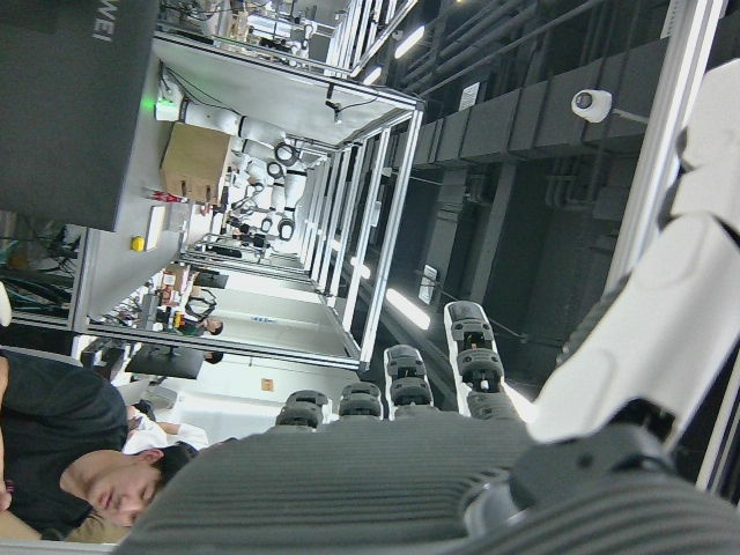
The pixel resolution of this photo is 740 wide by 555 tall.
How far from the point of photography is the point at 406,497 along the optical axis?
0.08 metres

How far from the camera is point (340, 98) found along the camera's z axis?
7.381ft

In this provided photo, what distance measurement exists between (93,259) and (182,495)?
220.3cm

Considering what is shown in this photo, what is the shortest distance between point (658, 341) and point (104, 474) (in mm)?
1328

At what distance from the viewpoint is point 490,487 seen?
80 mm

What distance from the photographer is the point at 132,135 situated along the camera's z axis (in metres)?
0.62

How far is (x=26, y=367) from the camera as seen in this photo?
3.706 feet

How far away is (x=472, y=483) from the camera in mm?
82

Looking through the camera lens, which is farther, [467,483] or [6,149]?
[6,149]

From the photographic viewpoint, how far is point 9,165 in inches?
23.97

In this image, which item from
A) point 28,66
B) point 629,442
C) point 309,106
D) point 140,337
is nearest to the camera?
point 629,442

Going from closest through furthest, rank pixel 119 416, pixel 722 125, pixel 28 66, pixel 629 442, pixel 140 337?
pixel 629 442 → pixel 722 125 → pixel 28 66 → pixel 119 416 → pixel 140 337

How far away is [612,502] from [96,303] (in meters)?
2.39

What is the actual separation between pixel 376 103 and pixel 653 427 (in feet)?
7.77

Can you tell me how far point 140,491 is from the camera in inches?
46.07

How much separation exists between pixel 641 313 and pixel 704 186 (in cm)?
2.5

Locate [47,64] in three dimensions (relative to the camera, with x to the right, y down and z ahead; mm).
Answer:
(-364, -244, 599)

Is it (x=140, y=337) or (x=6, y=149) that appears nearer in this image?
(x=6, y=149)

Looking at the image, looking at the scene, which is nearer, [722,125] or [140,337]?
[722,125]

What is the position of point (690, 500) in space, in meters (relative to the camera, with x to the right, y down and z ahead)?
(0.039, 0.027, 0.065)

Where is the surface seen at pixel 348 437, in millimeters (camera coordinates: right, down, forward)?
(-4, 27, 94)

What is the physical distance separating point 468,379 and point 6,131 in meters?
0.64

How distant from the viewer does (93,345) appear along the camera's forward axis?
2200 mm
